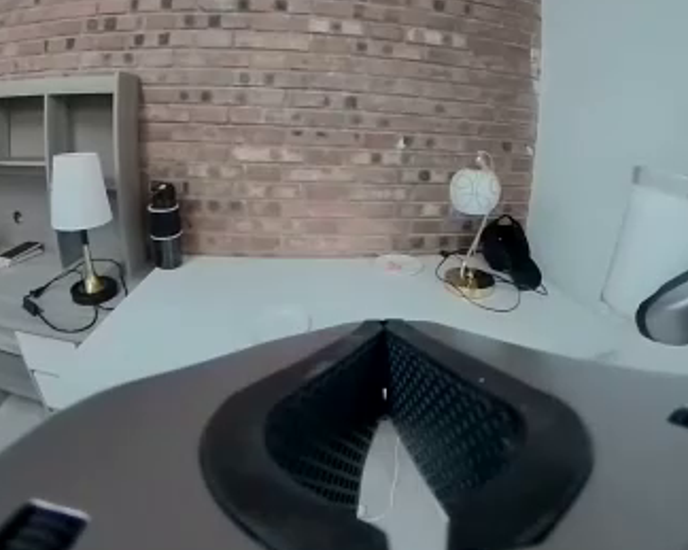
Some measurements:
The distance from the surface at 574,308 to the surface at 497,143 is 60.6 cm.
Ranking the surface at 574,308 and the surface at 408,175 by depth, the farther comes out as the surface at 408,175.
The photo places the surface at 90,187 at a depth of 67.4 cm.
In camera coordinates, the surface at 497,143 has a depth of 97.4 cm.
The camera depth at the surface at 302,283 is 93.9 cm.
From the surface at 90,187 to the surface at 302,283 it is 60.5 cm.
